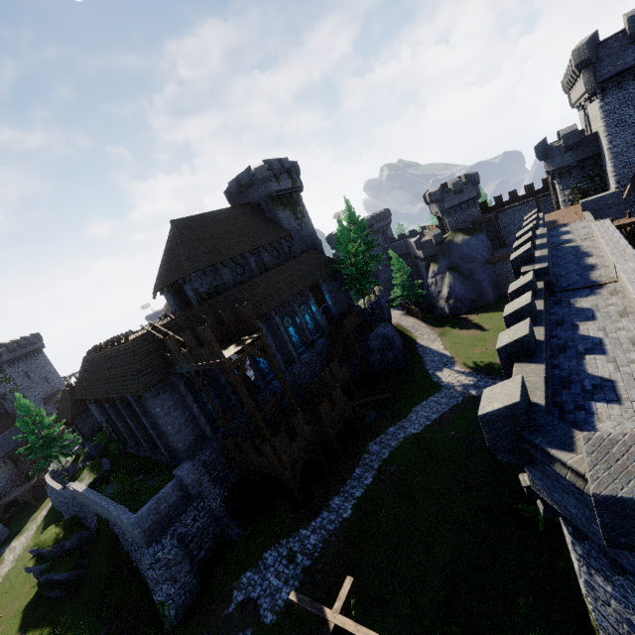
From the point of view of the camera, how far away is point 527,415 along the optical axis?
9055 millimetres

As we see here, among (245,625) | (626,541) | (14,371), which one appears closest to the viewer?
(626,541)

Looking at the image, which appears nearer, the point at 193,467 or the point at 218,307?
the point at 193,467

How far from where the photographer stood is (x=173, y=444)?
2262 cm

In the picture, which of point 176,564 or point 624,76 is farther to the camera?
point 624,76

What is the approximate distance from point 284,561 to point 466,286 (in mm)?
40567

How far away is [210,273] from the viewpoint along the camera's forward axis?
97.8 ft

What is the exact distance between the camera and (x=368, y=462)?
2305cm

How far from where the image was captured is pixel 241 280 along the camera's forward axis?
3241 centimetres

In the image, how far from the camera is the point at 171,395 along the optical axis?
72.6ft

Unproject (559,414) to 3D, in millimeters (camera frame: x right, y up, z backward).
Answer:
(7853, -3144, -10320)

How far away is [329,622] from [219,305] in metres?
22.7

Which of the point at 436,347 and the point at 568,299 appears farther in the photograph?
the point at 436,347

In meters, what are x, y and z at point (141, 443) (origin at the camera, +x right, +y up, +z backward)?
(-14.67, -10.46, -26.45)

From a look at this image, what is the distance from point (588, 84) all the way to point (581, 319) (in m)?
26.3

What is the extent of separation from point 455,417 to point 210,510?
19.8m

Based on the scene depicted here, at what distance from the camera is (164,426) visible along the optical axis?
2194 cm

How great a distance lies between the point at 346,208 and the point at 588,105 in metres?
26.6

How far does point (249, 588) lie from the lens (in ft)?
55.8

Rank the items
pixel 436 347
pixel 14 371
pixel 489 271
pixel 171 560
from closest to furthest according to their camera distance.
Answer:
1. pixel 171 560
2. pixel 436 347
3. pixel 489 271
4. pixel 14 371

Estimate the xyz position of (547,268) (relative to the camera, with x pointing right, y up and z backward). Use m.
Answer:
(12.86, 2.75, -17.78)

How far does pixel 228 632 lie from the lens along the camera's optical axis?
619 inches

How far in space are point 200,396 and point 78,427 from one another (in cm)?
2439
